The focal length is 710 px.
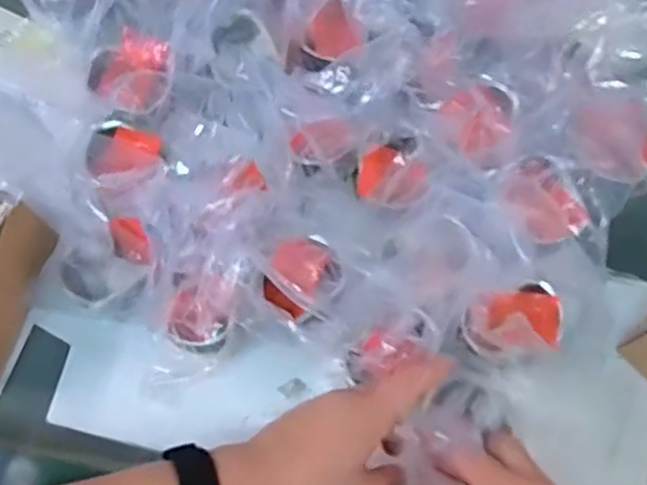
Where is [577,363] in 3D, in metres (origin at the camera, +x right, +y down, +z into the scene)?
(0.194, 0.093, 0.545)

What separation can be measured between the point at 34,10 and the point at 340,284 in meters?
0.36

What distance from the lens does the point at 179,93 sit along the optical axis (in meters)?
0.58

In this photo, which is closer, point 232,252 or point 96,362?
point 232,252

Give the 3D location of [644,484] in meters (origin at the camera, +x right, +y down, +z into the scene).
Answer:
(0.238, 0.180, 0.527)

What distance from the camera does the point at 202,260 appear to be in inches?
18.99

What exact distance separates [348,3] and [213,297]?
249 millimetres

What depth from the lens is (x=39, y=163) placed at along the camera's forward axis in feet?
1.90

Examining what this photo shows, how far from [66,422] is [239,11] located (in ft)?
1.17

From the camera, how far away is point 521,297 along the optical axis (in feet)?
1.74

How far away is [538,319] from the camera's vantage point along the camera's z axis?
1.735ft

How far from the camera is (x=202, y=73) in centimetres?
57.2

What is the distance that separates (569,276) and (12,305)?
425 millimetres

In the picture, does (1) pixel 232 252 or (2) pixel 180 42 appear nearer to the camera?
(1) pixel 232 252

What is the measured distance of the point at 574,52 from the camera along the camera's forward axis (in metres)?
0.51

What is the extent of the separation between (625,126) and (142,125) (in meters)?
0.37

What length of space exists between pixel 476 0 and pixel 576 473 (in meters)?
0.36

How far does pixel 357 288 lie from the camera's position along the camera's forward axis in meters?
0.54

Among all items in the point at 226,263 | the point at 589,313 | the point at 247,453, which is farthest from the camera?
the point at 589,313

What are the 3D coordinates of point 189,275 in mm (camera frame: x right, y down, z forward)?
(-93, 23, 486)

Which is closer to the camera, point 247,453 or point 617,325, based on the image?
point 247,453

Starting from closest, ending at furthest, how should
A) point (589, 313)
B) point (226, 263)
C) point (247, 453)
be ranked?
1. point (247, 453)
2. point (226, 263)
3. point (589, 313)

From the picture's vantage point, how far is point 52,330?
1.846 feet
